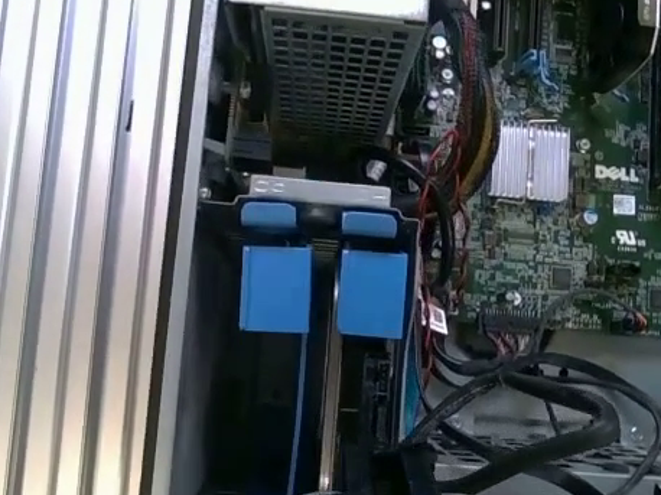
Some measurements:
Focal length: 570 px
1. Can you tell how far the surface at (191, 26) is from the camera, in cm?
It's about 17.5 cm away.
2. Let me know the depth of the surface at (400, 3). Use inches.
Maybe 7.2 in.
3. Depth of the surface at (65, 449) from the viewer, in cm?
Maybe 30.1 cm.
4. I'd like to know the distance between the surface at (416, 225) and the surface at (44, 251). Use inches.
It comes to 9.1 in.
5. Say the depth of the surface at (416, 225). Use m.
About 0.181 m.
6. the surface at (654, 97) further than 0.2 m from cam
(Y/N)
Y
